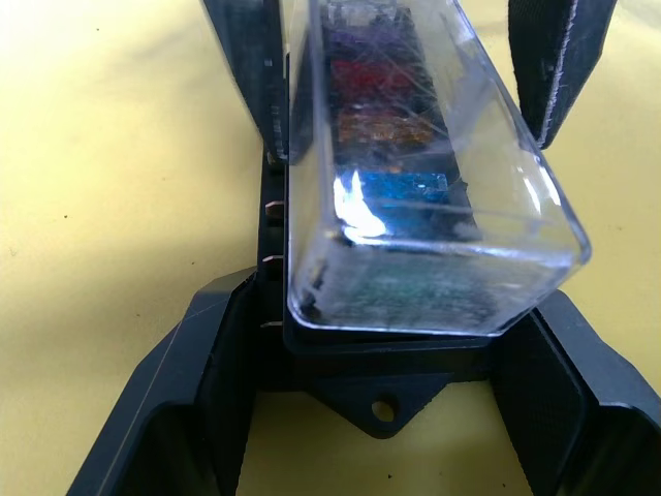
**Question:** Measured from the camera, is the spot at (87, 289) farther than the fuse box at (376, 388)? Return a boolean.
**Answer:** True

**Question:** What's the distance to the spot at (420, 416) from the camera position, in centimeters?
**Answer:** 8.5 centimeters.

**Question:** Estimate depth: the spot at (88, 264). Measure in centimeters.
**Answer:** 10.5 centimeters.

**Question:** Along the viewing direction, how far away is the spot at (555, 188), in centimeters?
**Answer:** 6.2 centimeters.

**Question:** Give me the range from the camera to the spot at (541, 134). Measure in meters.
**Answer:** 0.081 meters.

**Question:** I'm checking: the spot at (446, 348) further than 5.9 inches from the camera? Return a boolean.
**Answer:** False

